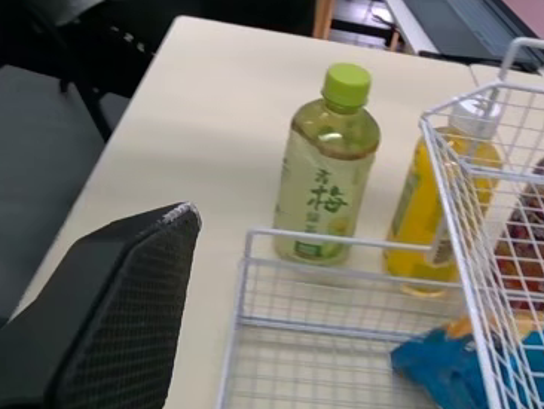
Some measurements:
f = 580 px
How much farther from the camera is the point at (470,51) than the point at (382,275), in cm? Round it. Tell me briefly. Answer: Something like 67 cm.
How far are the point at (458,139) and the point at (382,275) from each other, in cm? Round it. Tell me briefly. Answer: ~10 cm
I want the one farther from the camera, the point at (467,379) or the point at (338,109). Tell me briefly. Answer: The point at (338,109), by depth.
Which object has the greater depth, the point at (458,139) or the point at (104,250)? Tell me briefly. Answer: The point at (458,139) is the more distant one.
